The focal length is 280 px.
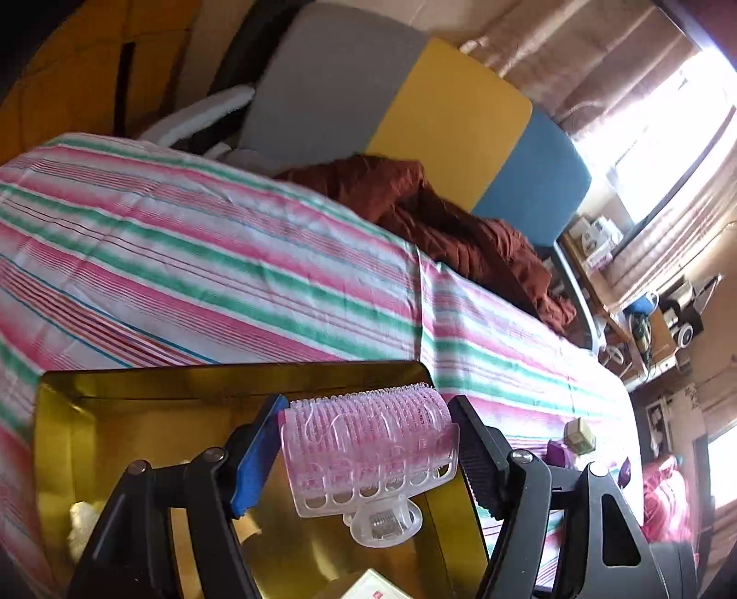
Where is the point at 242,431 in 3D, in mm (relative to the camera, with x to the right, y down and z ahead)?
(-41, 36, 82)

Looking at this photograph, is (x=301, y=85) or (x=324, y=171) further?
(x=301, y=85)

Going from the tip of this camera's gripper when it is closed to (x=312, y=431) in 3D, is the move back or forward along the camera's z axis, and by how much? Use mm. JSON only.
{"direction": "back", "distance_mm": 47}

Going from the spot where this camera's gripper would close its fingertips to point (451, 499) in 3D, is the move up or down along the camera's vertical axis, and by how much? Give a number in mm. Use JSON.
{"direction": "down", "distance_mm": 94}

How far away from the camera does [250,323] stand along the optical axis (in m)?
0.22

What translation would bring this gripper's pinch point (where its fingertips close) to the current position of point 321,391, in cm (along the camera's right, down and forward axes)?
(-3.3, 1.6, 7.1)

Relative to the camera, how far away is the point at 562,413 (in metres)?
0.35

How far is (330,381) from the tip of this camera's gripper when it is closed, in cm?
6.6

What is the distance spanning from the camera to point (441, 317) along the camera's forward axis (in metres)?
0.33

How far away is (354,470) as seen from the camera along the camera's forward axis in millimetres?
79

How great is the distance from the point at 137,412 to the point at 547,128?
108.9 cm

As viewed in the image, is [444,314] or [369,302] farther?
[444,314]

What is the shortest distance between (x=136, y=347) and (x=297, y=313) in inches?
5.58

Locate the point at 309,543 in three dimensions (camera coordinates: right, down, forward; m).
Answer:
(-0.039, 0.150, 0.147)

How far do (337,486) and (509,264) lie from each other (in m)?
0.53

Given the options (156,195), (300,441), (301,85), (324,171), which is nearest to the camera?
(300,441)

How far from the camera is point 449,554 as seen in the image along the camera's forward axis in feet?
0.54

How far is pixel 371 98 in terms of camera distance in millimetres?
583

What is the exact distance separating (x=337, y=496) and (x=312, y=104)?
83.8 cm

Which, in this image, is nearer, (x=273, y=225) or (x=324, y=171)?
(x=273, y=225)

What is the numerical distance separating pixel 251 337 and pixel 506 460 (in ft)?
0.65

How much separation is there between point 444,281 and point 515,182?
0.63 meters

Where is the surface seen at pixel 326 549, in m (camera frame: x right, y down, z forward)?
(-0.028, 0.158, 0.148)

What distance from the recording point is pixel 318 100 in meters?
0.59

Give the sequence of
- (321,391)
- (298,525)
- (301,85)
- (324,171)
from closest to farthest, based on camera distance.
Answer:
(298,525), (321,391), (324,171), (301,85)

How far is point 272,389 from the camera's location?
0.594 ft

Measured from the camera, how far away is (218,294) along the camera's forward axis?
0.709 feet
